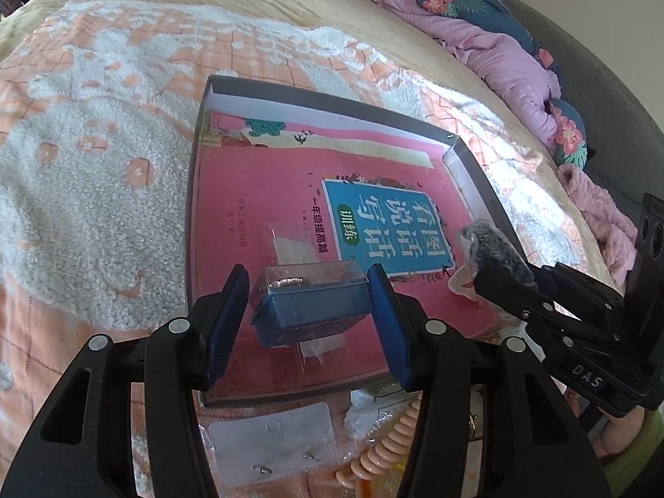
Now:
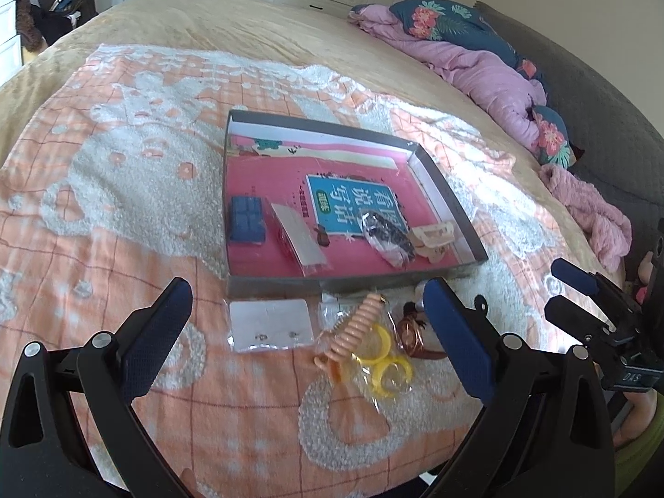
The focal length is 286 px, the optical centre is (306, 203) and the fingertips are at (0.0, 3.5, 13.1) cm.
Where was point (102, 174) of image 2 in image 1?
[24, 180]
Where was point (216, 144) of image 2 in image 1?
[187, 126]
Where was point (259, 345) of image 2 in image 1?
[260, 477]
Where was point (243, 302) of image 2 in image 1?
[231, 421]
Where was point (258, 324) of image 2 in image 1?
[256, 449]
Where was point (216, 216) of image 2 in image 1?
[182, 253]
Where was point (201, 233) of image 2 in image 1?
[157, 285]
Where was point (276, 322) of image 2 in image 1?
[284, 442]
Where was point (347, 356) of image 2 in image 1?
[382, 473]
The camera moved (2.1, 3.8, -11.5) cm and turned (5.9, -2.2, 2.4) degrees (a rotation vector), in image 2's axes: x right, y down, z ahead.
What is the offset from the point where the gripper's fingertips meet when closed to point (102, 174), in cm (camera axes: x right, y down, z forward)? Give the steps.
Match in image 1: (24, 180)
Lens distortion: too large to triangulate
Depth by eye ≈ 25.4 cm
Right of the camera ≈ -22.3 cm
Down from the camera ≈ -3.2 cm
From the fingertips = (right, down, depth) − fingertips = (-22.3, -3.2, 25.4) − (0.0, 3.5, 13.1) = (-22.3, -6.7, 12.3) cm
If I closed now, would that point be between the fingertips? no
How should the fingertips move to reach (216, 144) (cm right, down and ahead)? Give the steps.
Match in image 1: (187, 126)
Lens distortion: small
Corrected for the turn = (187, 126) rotated by (-5.9, 2.2, -2.4) degrees = (200, 162)
Parallax in y = 162 − 144 = 18 px
Pixels from centre = 162 − 203 = -41 px
Depth = (focal length × move down − pixels from centre × move ahead) / parallax = (286 × 3.8 − (-41) × (-11.5)) / 18 = (1086.8 − 471.5) / 18 = 615.3 / 18 = 34.2 cm
Right of the camera ≈ -11.3 cm
Down from the camera ≈ -7.5 cm
From the fingertips = (right, down, depth) − fingertips = (-11.3, -7.5, 34.2) − (0.0, 3.5, 13.1) = (-11.3, -11.0, 21.1) cm
If I closed now, would that point be between the fingertips? no
